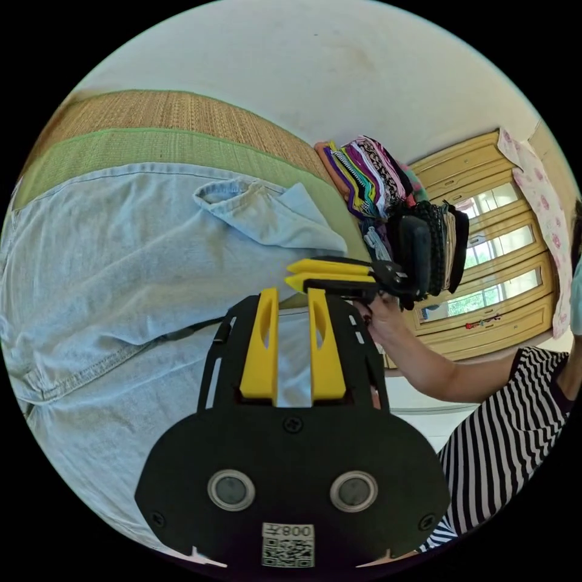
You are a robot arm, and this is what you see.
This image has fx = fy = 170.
Guess how far the point at <214, 356> is from the lens. -> 75mm
What's the camera's distance to the point at <414, 212>? -> 575mm
The point at <237, 227> vs the point at <273, 250>, which is nearer the lens? -> the point at <237, 227>
